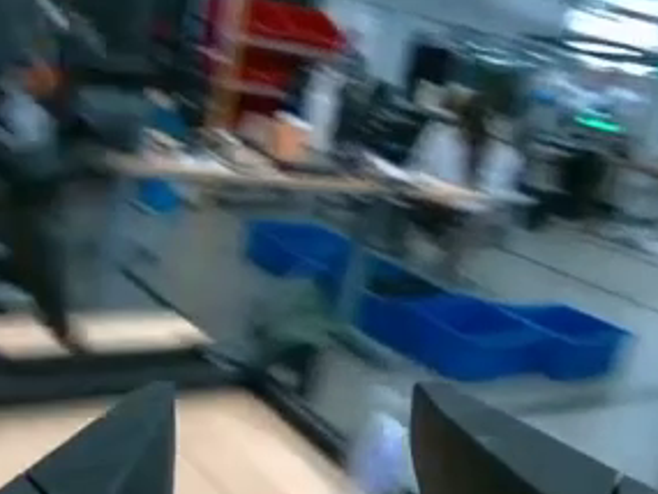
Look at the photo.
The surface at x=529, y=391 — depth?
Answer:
Around 321.0cm.
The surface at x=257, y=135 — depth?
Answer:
Around 307.8cm.
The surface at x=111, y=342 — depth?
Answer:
Around 71.8cm.
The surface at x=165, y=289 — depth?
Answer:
Around 339.2cm.
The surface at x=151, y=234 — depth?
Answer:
Around 415.6cm.
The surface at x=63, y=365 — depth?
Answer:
Around 64.0cm.
